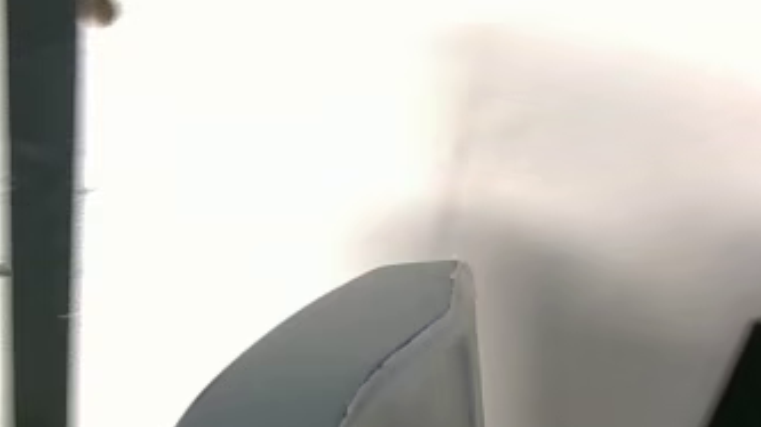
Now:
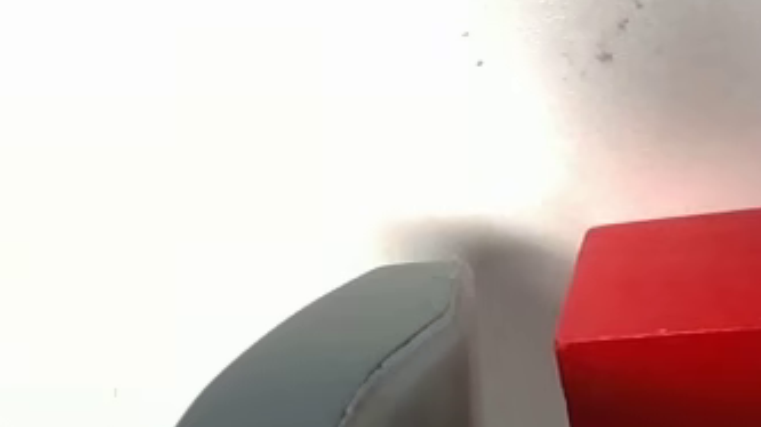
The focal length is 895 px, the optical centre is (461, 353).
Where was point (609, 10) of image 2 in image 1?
out of view
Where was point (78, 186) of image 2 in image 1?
out of view
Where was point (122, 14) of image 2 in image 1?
out of view
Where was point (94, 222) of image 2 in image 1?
out of view
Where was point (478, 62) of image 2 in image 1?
out of view
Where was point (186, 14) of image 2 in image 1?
out of view
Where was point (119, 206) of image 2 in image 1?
out of view
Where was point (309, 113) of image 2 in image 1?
out of view
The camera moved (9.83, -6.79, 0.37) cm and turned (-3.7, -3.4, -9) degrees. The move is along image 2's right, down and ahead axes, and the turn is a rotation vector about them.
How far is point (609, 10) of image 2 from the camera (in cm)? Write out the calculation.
Same point in image 1: out of view, so can't triangulate
Depth by eye ≈ 13.5 cm
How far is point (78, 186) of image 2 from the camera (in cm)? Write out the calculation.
Same point in image 1: out of view, so can't triangulate
Depth by eye ≈ 17.4 cm
